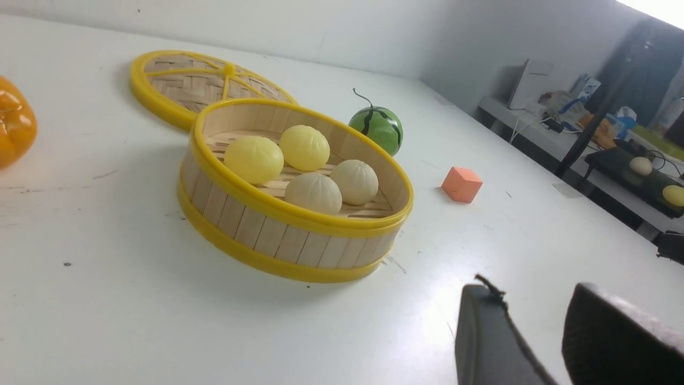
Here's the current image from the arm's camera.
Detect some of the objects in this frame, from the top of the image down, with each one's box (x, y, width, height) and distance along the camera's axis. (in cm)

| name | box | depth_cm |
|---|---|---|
| round bamboo steamer basket | [130, 51, 167, 79] | 57.2 |
| white electronic device | [508, 59, 46, 51] | 157.2 |
| orange pumpkin | [0, 76, 37, 94] | 36.3 |
| green toy watermelon | [348, 89, 55, 67] | 62.2 |
| round bamboo steamer basket | [177, 99, 237, 184] | 38.9 |
| white electronic device | [525, 102, 22, 16] | 157.4 |
| yellow bun | [279, 125, 51, 47] | 50.2 |
| yellow bun | [224, 136, 60, 48] | 44.1 |
| orange cube | [441, 167, 42, 36] | 66.4 |

